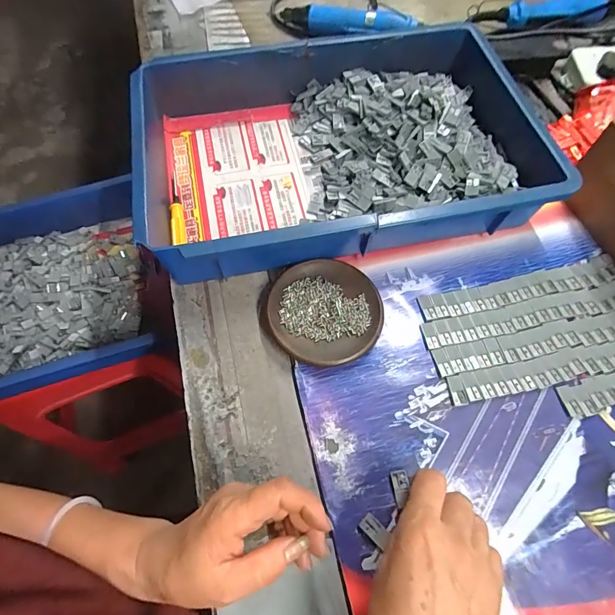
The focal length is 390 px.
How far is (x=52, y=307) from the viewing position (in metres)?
0.548

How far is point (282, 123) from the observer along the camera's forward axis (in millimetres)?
507

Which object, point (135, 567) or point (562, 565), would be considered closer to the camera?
point (135, 567)

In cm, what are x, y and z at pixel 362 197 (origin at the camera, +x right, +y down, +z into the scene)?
(6.1, -12.3, 43.0)

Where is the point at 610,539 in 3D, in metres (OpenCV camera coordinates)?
(0.245, 0.188, 0.311)

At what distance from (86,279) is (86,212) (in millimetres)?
120

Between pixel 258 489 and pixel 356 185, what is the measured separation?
32.6cm

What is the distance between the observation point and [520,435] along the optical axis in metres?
0.347

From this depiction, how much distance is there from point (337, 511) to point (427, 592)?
10.2 cm

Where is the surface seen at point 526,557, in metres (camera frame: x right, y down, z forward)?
(0.174, 0.198, 0.305)

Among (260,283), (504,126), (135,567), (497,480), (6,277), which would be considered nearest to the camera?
(135,567)

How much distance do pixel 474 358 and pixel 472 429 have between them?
2.66 inches

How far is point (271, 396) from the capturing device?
359 millimetres

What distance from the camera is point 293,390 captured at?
36.0 cm

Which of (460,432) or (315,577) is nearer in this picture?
(315,577)

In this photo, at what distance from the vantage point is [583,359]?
0.376m

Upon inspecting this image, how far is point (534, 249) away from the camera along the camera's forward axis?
0.434 m

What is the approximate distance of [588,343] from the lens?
383 mm

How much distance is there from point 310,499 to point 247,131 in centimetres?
43.2

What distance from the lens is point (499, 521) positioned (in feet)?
1.034

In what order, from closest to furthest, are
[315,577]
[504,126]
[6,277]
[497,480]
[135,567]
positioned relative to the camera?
[135,567], [315,577], [497,480], [504,126], [6,277]

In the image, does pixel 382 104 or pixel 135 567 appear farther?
pixel 382 104

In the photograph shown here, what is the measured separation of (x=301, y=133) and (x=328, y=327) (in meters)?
0.273
